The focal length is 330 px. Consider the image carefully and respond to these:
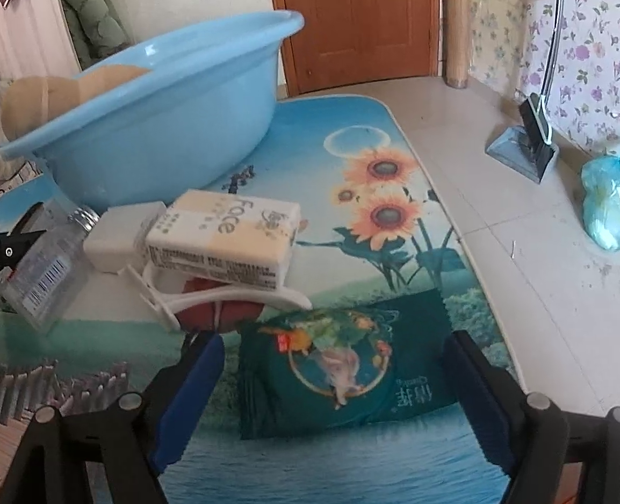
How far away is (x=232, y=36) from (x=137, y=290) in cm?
25.4

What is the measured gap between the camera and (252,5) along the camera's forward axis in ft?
3.977

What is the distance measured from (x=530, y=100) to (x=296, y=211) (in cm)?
128.6

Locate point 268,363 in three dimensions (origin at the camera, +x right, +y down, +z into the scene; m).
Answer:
(-0.016, 0.043, 0.122)

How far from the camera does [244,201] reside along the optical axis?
157 millimetres

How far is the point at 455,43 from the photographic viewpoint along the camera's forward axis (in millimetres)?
1348

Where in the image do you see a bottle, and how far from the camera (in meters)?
[50, 276], 0.153 meters

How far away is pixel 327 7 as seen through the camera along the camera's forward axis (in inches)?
50.51

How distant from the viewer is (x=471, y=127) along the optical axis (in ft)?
4.051

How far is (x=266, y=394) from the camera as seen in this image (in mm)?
115

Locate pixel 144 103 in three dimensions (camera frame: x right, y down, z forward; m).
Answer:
(-0.082, -0.071, 0.134)

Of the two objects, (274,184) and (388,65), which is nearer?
(274,184)

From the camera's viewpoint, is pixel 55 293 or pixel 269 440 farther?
pixel 55 293

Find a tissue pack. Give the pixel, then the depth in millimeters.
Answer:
(225,239), 132 millimeters

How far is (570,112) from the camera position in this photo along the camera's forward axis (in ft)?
2.948

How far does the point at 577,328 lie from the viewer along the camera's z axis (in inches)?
23.86

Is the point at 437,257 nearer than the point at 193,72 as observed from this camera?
No

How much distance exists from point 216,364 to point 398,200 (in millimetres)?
132

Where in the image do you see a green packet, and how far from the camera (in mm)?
(343, 365), 115 mm

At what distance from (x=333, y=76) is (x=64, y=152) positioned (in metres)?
1.700
